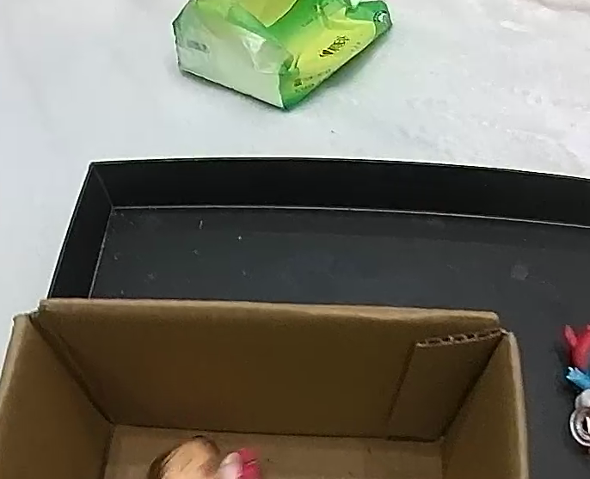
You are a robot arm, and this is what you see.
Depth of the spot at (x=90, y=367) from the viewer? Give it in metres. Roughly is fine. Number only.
0.22

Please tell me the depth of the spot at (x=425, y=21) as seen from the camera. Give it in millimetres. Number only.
465

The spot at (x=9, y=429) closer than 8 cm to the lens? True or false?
false

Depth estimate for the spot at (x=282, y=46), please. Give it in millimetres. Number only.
385

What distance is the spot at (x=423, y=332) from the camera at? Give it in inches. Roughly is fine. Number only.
8

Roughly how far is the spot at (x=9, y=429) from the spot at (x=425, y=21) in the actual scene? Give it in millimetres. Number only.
413

